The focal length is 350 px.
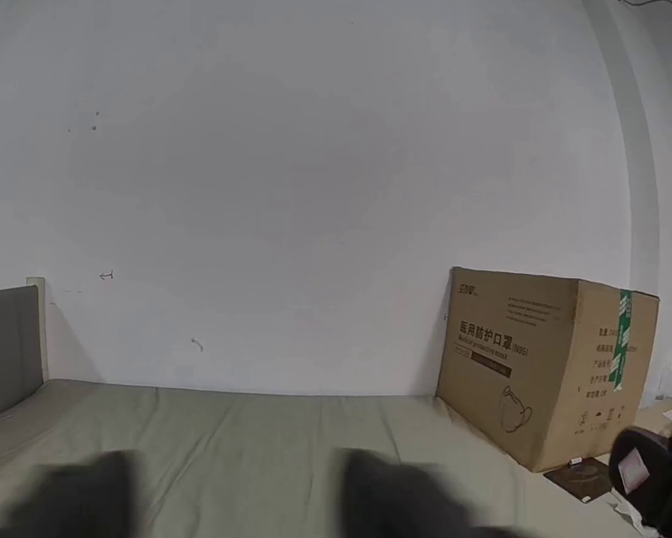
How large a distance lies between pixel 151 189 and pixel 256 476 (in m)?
0.935

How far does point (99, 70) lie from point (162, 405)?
1.231 m

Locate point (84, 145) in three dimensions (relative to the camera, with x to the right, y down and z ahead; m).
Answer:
(-0.839, -0.469, 0.955)

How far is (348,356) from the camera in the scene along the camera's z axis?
1.223 meters

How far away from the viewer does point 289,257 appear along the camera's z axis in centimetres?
115.9

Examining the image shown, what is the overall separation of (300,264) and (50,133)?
3.425ft

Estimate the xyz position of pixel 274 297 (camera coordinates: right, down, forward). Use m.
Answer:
(-0.205, 0.095, 1.147)

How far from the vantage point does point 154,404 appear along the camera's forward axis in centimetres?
88.2

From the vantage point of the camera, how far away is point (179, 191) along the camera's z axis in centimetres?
105.6

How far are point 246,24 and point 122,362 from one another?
1.342 meters

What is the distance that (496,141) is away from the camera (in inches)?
53.89

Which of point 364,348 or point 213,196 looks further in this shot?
point 364,348

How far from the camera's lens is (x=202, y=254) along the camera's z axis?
3.545 feet

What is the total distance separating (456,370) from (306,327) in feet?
1.883

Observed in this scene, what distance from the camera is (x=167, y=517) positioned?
0.440 m

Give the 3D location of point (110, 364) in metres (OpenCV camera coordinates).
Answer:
(-0.767, 0.326, 0.993)

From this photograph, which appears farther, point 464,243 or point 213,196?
point 464,243

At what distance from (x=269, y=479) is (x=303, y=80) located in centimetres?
124.0

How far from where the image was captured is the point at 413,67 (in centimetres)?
127.2

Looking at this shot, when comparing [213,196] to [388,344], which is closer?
[213,196]

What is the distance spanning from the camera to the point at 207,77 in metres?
1.072
